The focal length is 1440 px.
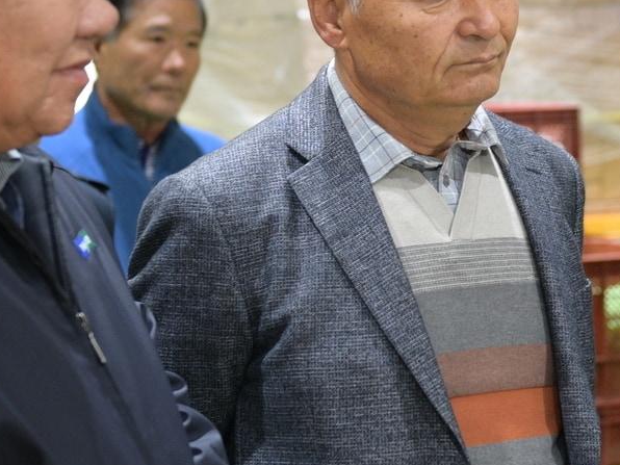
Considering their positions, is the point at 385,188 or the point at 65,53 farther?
the point at 385,188

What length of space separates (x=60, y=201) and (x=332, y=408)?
0.42m

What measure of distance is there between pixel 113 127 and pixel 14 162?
7.08ft

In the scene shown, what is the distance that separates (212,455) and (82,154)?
2042mm

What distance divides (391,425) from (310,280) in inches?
7.9

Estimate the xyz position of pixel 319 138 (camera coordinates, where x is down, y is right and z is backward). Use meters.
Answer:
(-0.12, 0.01, -1.85)

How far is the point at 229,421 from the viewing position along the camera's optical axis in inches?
72.0

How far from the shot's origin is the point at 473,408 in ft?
5.86

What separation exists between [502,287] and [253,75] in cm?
302

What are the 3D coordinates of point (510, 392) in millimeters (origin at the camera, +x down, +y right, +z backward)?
(203, 253, -1811)

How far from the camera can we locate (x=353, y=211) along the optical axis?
5.86 feet

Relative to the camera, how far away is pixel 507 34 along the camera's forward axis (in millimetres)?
1824

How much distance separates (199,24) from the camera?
3695 mm

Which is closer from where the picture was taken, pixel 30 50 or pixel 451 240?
pixel 30 50

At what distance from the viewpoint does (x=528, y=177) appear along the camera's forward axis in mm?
1943

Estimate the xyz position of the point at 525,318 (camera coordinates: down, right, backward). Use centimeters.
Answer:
(11, 28, -184)

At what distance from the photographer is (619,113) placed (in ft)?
15.5

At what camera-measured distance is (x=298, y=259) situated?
5.83 ft

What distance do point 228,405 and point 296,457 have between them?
11 cm

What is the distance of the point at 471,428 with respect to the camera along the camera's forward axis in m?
1.78

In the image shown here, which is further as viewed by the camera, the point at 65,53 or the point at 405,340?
the point at 405,340
